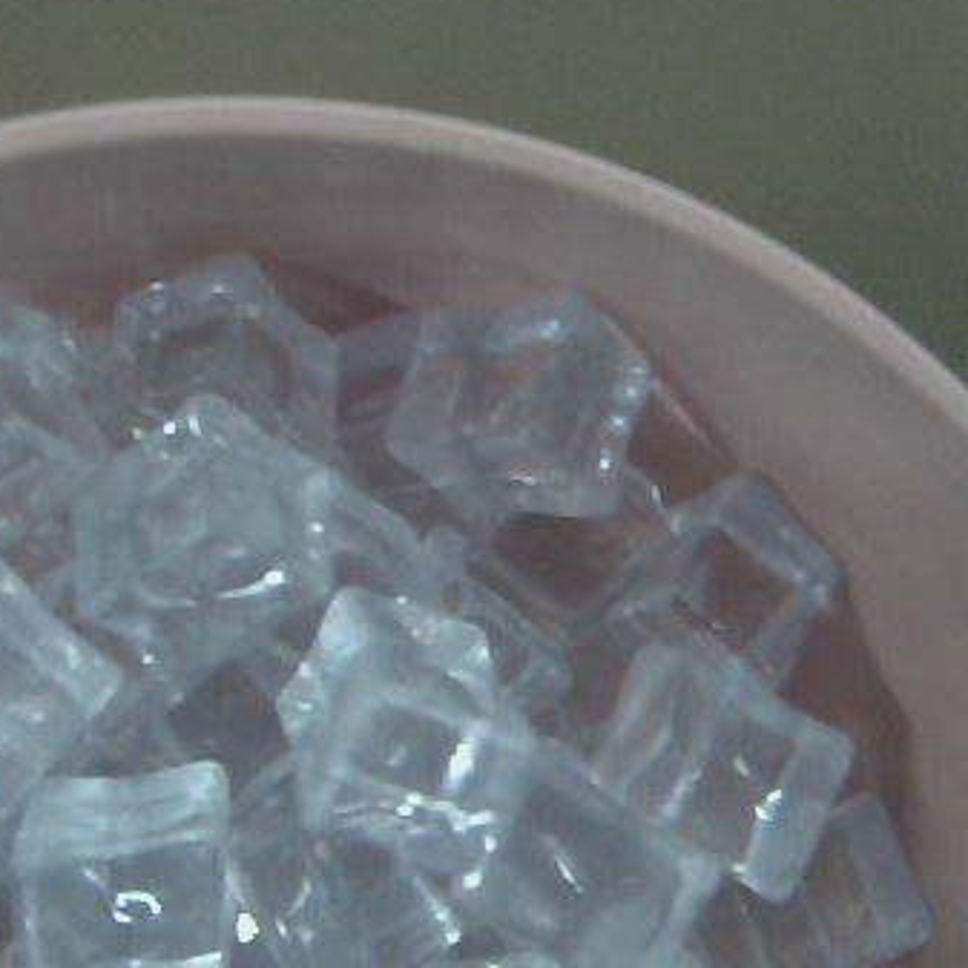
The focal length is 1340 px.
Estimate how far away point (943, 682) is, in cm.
18.0
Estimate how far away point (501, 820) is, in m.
0.162
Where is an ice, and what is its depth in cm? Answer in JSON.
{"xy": [771, 759], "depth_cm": 17.1}
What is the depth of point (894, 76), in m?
0.232
